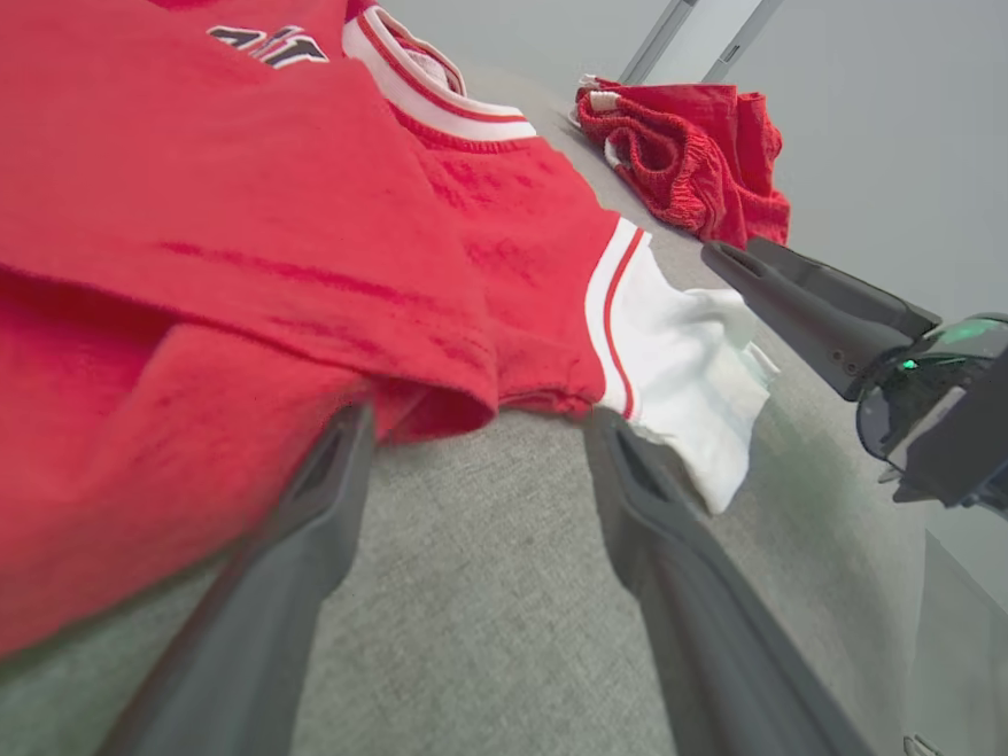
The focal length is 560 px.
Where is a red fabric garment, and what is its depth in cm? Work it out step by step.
Pixel: (685, 135)
Edge pixels: (679, 226), (686, 85)
Apparent span = √((686 - 679)² + (226 - 85)²) = 141 px
Real span ≈ 9.1 cm
Distance from the camera = focal length × real span / apparent span = 560 × 9.1 / 141 = 36.1 cm
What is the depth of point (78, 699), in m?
0.07
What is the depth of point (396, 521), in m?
0.12
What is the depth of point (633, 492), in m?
0.08
